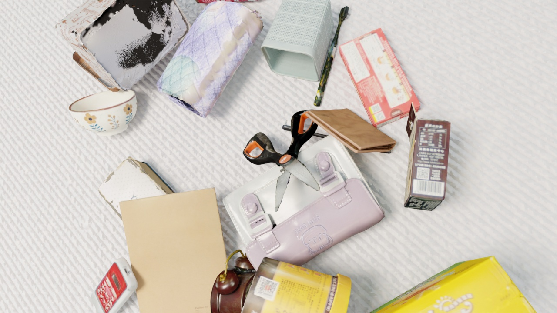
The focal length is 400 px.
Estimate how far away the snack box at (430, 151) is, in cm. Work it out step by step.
Edges: (412, 105), (406, 207)
Physical size ≈ 14.0 cm
Apparent size = √((412 - 406)² + (207 - 105)²) = 102 px
Depth = focal length · physical size / apparent size = 400 · 14.0 / 102 = 54.9 cm
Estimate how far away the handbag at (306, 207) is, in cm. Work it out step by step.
Edges: (242, 242), (362, 173)
Physical size ≈ 20.3 cm
Apparent size = √((362 - 242)² + (242 - 173)²) = 138 px
Depth = focal length · physical size / apparent size = 400 · 20.3 / 138 = 58.8 cm
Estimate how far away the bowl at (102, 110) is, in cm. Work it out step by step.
Edges: (70, 114), (136, 101)
Physical size ≈ 12.2 cm
Apparent size = √((136 - 70)² + (114 - 101)²) = 67 px
Depth = focal length · physical size / apparent size = 400 · 12.2 / 67 = 72.8 cm
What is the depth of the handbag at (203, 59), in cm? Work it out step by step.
Edges: (242, 4), (179, 105)
Physical size ≈ 20.4 cm
Apparent size = √((242 - 179)² + (105 - 4)²) = 119 px
Depth = focal length · physical size / apparent size = 400 · 20.4 / 119 = 68.6 cm
